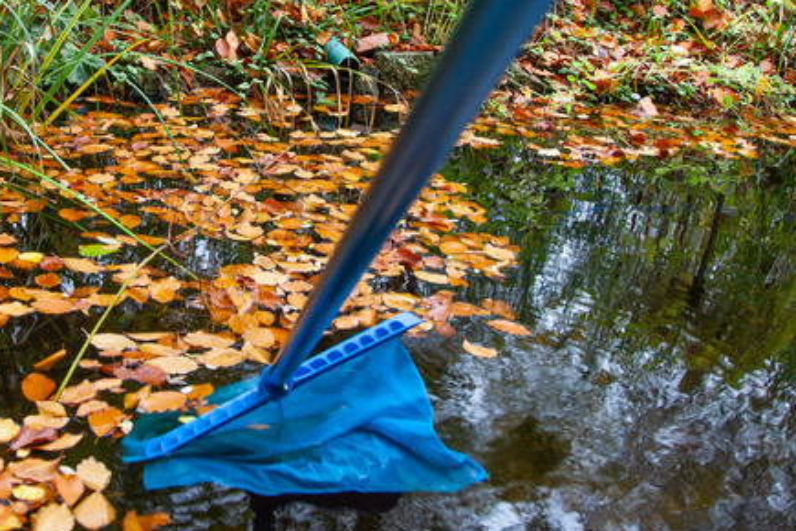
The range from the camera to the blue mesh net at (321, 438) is 42.6 inches.
